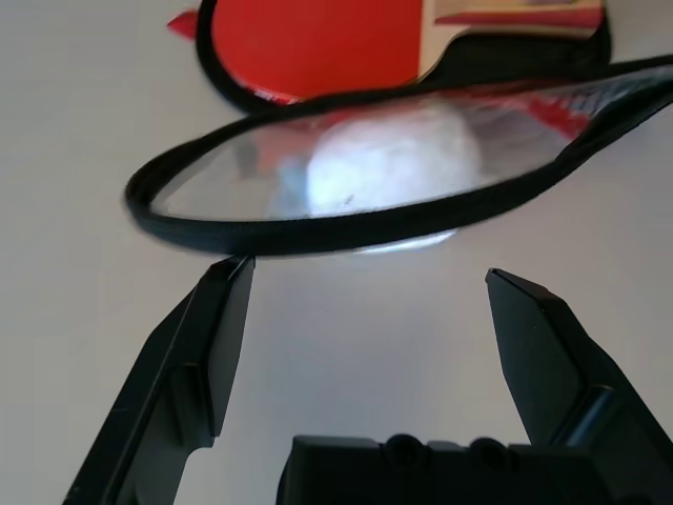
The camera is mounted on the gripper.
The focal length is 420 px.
How much distance separates the camera from the spot at (600, 383)? [inches] A rough figure will do. About 3 inches.
Determine the distance from the spot at (414, 45) to the spot at (185, 379). [inches] A rough figure will do. About 10 inches.
Does the spot at (565, 57) or the spot at (545, 379) sit farther from the camera? The spot at (565, 57).
Does the spot at (534, 469) appear closer to the camera than the spot at (185, 379) in this picture? Write 1 for yes and 0 for no. 1
